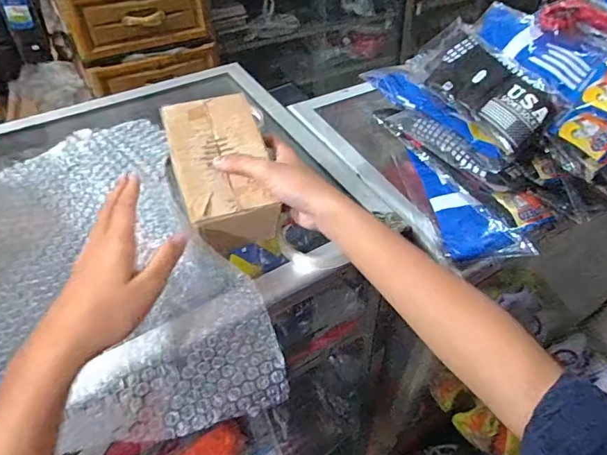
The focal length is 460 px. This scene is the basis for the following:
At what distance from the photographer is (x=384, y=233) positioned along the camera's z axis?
38.8 cm

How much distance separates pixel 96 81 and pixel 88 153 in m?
1.10

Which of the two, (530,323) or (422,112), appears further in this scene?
(530,323)

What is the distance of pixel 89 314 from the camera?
1.027 feet

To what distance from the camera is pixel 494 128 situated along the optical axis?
51.7 centimetres

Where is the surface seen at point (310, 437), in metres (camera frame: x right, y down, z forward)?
(0.021, 0.462, 1.043)

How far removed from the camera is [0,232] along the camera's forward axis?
50.4 cm

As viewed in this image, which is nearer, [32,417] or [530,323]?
[32,417]

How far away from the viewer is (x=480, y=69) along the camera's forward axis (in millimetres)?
526

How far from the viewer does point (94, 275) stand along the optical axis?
332 millimetres

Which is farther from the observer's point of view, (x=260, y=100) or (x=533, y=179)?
(x=260, y=100)

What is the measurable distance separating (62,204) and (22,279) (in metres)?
0.10

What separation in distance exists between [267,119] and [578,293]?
1.45 m

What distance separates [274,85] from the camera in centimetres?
198.1

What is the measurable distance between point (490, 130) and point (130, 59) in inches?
52.02

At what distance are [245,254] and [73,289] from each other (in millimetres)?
237

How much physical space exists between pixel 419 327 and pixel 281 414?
30.24 inches

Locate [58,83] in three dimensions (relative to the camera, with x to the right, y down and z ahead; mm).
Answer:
(-788, -473, 1545)

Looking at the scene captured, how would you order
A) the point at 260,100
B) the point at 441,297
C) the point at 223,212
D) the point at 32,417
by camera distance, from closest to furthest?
the point at 32,417
the point at 441,297
the point at 223,212
the point at 260,100

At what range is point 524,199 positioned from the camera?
523 millimetres

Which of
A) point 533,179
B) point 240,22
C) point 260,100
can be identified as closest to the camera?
point 533,179

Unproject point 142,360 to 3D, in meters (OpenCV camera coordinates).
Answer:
(-0.133, 0.110, 0.402)

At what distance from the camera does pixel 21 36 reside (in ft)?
5.38
